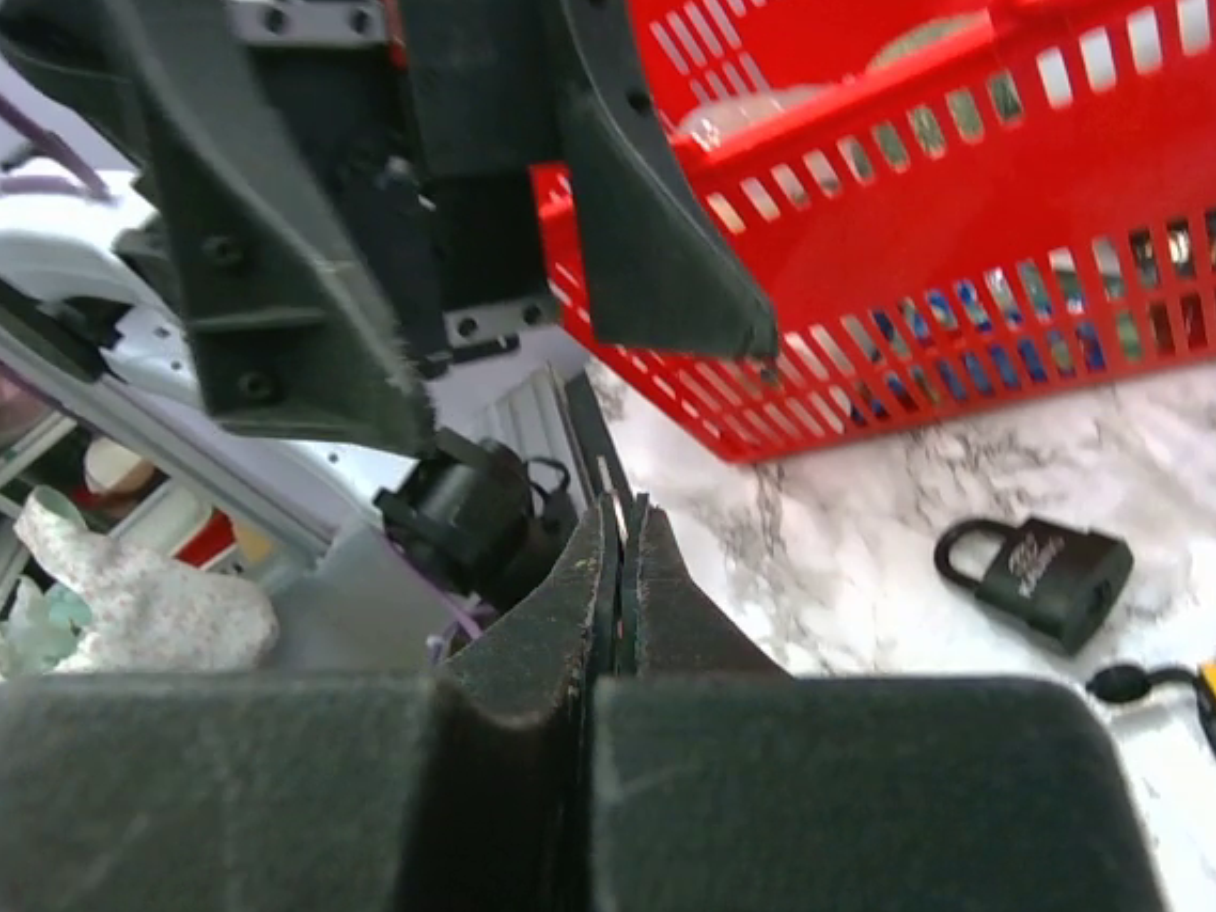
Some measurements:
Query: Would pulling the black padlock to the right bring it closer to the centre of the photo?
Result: No
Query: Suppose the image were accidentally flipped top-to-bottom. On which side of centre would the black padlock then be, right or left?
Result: Right
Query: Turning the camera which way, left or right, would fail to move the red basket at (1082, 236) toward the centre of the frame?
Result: Left
